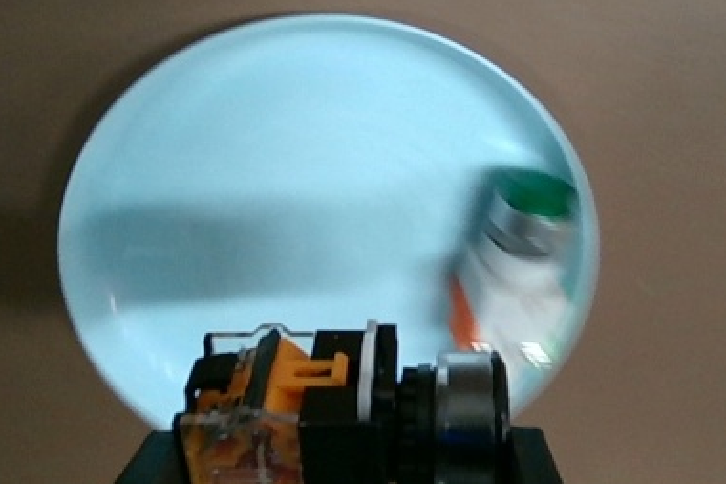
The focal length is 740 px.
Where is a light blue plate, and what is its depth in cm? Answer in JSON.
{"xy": [287, 173], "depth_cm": 25.7}
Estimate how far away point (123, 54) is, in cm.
23.6
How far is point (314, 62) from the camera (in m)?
0.239
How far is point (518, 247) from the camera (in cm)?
24.7
